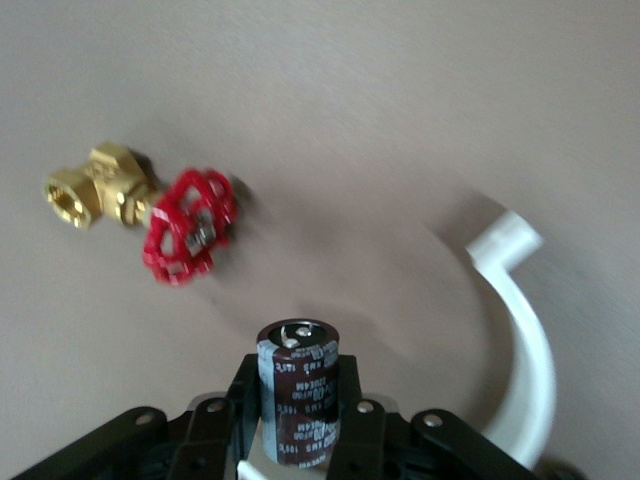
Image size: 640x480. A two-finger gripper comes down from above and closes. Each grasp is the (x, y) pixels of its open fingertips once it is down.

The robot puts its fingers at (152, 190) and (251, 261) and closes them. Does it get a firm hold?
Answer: Yes

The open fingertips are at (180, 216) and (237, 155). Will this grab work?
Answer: No

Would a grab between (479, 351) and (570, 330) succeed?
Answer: Yes

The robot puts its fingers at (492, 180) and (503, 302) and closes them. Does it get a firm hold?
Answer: No

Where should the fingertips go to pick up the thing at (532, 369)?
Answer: [[482, 335], [560, 326]]

